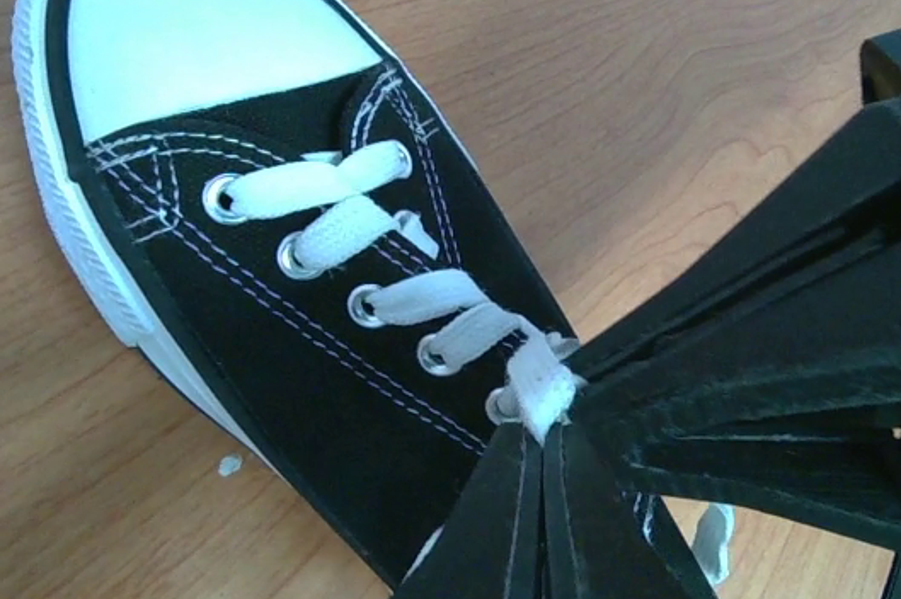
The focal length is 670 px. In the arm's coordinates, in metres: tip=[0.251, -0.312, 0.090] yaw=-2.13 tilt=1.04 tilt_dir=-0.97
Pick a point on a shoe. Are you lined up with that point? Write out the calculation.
Shoe: at (269, 213)
Going straight down, the gripper lands at: (405, 494)
Offset right in the picture ≈ -0.038 m
Offset up in the picture ≈ 0.045 m
Picture right, in the arm's axes = (cos(yaw), sin(yaw)) = (cos(-2.13), sin(-2.13)) = (-0.531, -0.848)
Picture up, in the arm's axes = (-sin(yaw), cos(yaw)) = (0.848, -0.531)
Move = offset right × picture right + offset up × picture up = -0.038 × (-0.531, -0.848) + 0.045 × (0.848, -0.531) = (0.058, 0.008) m
Goal = tip + move = (0.251, -0.312) + (0.058, 0.008) = (0.309, -0.304) m
Length of the move = √(0.058² + 0.008²) = 0.059 m
Lined up (within 0.02 m)? 0.059 ≥ 0.02, so no
